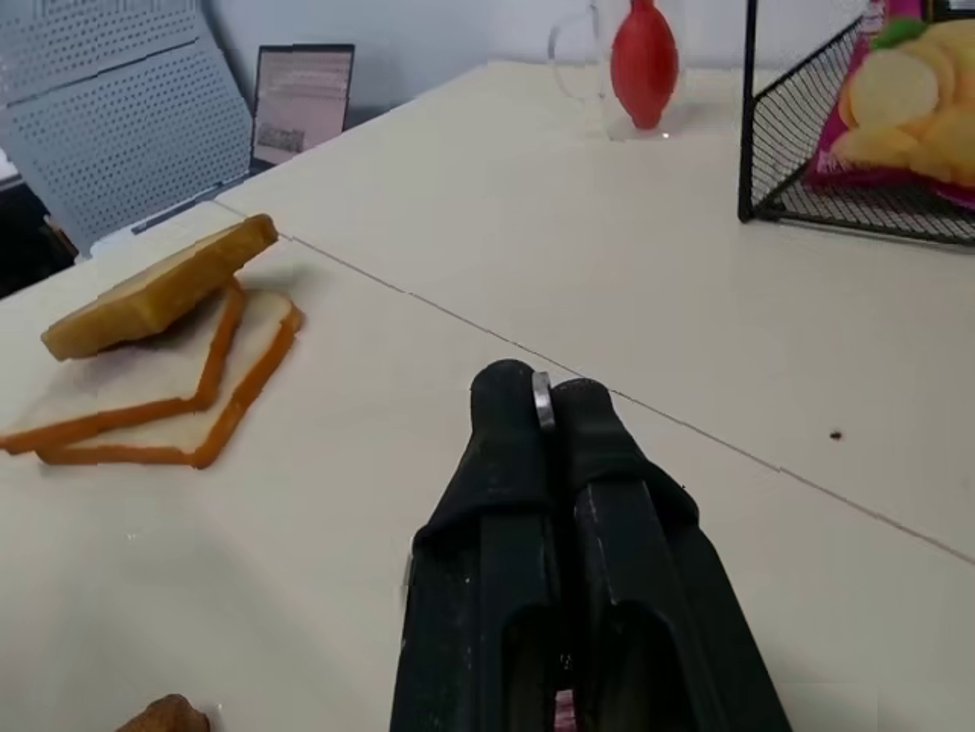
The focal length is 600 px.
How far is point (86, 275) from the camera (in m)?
0.499
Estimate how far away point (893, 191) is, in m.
0.312
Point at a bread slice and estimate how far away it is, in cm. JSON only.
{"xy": [154, 298], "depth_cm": 29.9}
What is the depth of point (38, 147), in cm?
112.8
